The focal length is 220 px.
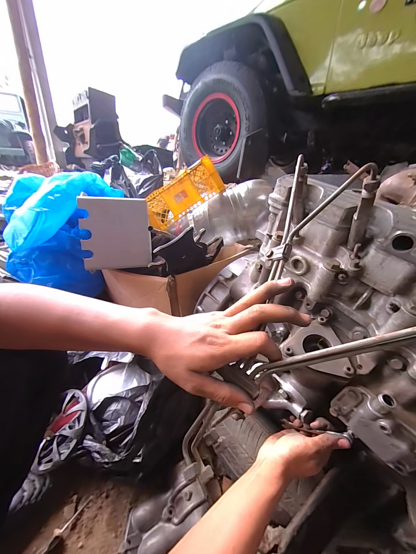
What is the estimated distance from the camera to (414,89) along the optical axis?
43.86 inches

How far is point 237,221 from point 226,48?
1.112 meters

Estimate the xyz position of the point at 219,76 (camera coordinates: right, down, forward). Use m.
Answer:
(0.077, -1.360, 1.487)

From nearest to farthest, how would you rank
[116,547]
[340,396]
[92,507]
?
1. [340,396]
2. [116,547]
3. [92,507]

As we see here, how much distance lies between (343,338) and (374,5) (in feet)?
5.434

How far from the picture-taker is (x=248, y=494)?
1.015 feet

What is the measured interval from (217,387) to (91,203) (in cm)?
58.5

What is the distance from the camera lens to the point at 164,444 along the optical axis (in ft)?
1.718

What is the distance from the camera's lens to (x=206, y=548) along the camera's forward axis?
26.6cm

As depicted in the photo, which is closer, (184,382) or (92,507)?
(184,382)

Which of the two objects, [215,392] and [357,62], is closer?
[215,392]

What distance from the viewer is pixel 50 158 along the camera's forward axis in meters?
1.831

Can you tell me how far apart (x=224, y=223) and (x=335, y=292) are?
0.786 m

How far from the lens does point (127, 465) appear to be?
46.6 cm

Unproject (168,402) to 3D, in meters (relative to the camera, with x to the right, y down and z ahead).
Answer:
(-0.100, 0.322, 0.562)

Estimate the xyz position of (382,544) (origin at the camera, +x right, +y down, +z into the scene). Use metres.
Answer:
(0.297, 0.456, 0.374)

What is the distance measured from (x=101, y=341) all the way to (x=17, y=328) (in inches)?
4.21

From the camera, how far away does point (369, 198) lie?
0.915 ft

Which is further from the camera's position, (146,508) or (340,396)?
(146,508)

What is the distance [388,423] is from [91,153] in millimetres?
1966

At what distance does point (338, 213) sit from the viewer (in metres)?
0.353

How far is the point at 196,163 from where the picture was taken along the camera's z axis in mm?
784

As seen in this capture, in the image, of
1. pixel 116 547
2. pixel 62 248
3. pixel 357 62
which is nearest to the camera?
pixel 116 547
